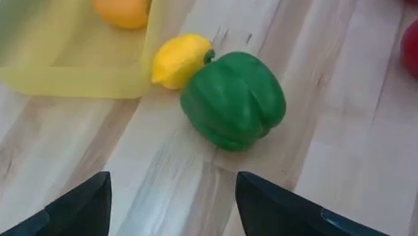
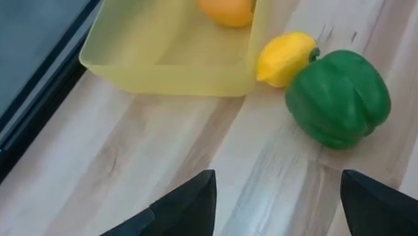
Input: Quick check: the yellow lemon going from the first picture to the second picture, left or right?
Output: right
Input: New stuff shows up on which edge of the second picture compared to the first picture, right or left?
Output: left
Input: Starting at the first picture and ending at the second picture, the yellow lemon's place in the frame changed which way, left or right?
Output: right
